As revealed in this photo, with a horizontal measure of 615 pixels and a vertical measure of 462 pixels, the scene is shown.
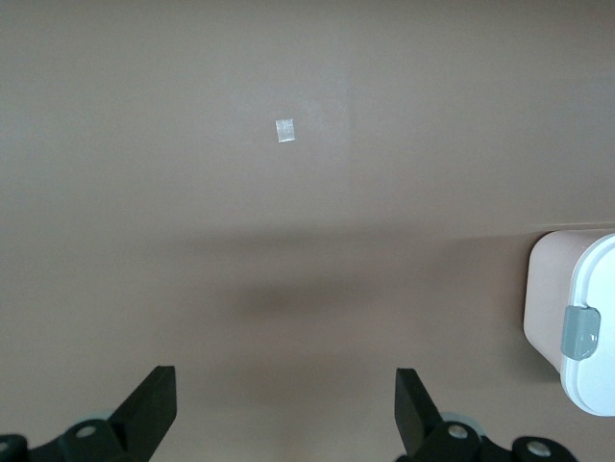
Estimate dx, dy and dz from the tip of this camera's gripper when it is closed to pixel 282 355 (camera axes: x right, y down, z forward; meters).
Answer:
(-0.034, 0.130, 0.431)

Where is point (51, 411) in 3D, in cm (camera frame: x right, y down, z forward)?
(-42.1, 28.6, 60.0)

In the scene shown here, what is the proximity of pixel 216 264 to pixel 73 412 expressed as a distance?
34.9 centimetres

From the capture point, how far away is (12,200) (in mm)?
534

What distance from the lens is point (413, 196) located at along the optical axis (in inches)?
21.75

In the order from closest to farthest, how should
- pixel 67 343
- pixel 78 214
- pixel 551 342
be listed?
pixel 551 342
pixel 78 214
pixel 67 343

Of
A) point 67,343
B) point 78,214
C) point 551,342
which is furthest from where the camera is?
point 67,343

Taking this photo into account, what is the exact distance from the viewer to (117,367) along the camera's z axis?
0.59m

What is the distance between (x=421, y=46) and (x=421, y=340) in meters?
0.44

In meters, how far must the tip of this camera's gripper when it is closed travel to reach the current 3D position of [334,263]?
0.41

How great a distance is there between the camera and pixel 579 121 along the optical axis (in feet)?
1.77

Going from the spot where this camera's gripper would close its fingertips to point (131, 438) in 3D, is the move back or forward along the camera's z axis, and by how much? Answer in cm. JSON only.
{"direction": "back", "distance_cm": 5.0}

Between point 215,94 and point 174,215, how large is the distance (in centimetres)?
18.1

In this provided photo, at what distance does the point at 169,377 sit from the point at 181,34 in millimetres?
496

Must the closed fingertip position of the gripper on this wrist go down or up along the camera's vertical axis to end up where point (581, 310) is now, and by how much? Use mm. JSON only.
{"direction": "down", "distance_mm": 27}

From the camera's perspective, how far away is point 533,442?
0.10 metres

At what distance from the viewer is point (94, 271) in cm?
55.8

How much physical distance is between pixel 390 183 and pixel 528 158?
8.18 inches

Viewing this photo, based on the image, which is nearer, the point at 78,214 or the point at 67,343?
the point at 78,214

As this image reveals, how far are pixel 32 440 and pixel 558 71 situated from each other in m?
0.99

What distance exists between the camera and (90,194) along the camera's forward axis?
21.09 inches

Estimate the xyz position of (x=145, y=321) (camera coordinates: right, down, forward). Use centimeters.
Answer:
(-25.6, 13.5, 57.6)

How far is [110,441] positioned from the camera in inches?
3.91

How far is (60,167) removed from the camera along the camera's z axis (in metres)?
0.53

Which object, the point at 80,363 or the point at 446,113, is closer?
the point at 446,113

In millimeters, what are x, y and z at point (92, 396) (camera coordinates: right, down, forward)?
(-353, 260, 598)
